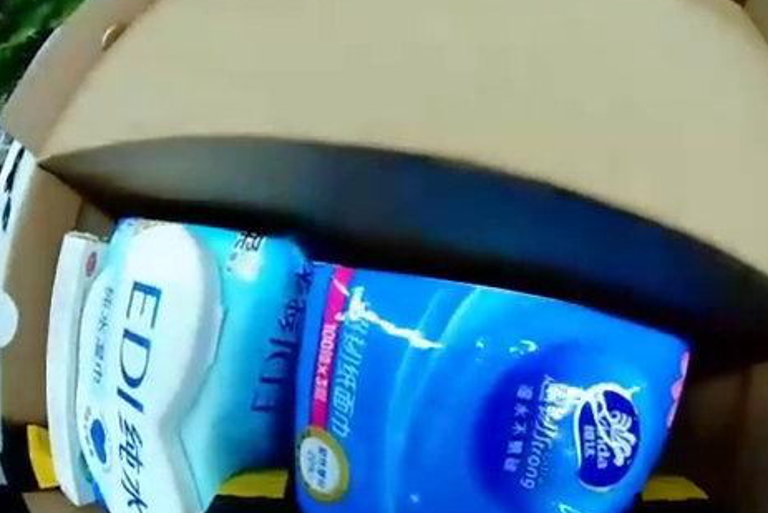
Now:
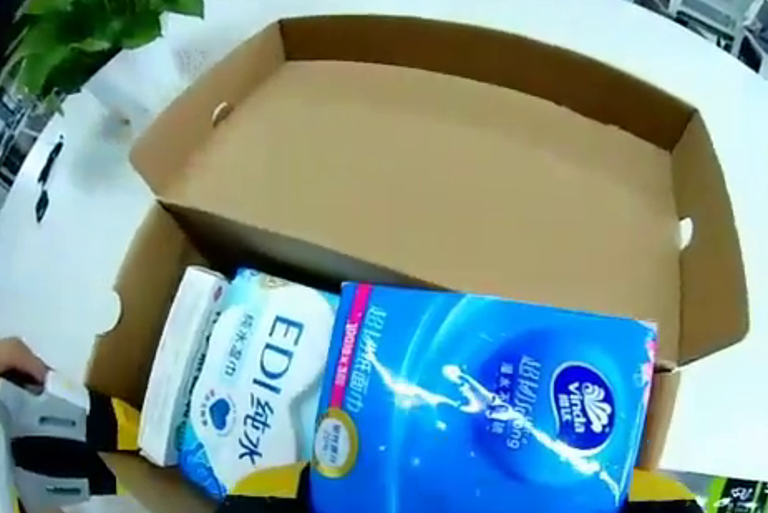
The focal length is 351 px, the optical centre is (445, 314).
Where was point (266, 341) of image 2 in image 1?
[123, 325]
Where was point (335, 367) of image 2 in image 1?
moved
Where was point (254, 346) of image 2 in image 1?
[114, 335]
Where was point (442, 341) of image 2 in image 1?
moved
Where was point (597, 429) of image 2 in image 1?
moved
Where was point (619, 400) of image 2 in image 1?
moved
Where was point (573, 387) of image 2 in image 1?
moved
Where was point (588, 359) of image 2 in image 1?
moved
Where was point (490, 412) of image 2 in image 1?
moved
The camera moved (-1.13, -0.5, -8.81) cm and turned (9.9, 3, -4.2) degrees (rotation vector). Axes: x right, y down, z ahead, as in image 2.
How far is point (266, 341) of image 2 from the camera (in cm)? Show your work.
Same point in image 1: (123, 325)
Lens distortion: too large to triangulate
Estimated depth ≈ 15.1 cm
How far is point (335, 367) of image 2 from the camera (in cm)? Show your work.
Same point in image 1: it moved, so can't triangulate
Estimated depth ≈ 8.3 cm
